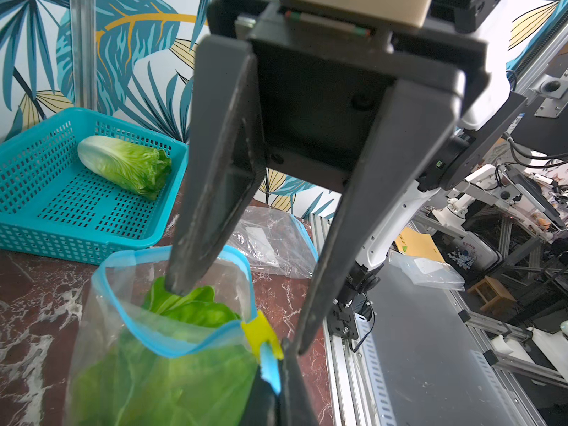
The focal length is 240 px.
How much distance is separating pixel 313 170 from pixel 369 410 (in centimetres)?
48.4

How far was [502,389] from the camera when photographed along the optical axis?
0.605 metres

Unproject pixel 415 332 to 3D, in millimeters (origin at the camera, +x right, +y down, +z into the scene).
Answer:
(334, 287, 621)

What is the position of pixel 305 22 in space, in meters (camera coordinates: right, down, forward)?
(0.007, -0.061, 0.081)

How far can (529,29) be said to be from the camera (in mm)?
574

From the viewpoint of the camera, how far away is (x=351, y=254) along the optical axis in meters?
0.073

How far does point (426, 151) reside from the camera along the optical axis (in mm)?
70

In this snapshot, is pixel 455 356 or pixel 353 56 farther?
pixel 455 356

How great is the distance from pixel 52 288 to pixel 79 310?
0.179 feet

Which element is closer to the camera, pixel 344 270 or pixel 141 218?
pixel 344 270

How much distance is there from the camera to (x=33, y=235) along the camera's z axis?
1.080 ft

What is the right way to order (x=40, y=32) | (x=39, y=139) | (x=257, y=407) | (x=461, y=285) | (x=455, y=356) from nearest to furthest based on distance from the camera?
(x=257, y=407)
(x=39, y=139)
(x=40, y=32)
(x=455, y=356)
(x=461, y=285)

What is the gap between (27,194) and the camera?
16.01 inches

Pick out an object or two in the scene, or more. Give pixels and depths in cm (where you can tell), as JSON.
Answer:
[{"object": "slider", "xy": [259, 329]}, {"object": "basket", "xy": [48, 236], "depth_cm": 33.0}]

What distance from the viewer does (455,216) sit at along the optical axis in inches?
50.51

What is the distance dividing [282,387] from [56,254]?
1.531 feet

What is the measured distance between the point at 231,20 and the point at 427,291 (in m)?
0.902

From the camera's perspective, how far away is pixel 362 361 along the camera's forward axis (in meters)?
0.495
